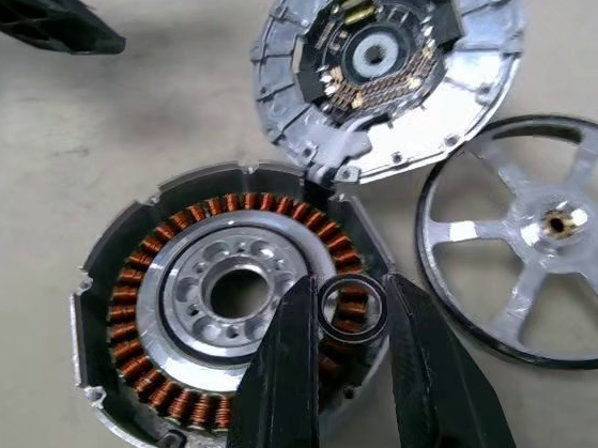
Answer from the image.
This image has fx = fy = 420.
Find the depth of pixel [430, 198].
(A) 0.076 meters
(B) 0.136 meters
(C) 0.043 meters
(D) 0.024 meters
B
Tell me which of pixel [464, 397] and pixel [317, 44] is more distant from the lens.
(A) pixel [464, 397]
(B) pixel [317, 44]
B
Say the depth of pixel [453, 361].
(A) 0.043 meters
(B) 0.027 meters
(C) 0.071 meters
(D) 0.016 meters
C
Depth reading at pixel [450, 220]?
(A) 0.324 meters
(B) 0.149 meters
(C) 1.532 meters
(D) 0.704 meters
B
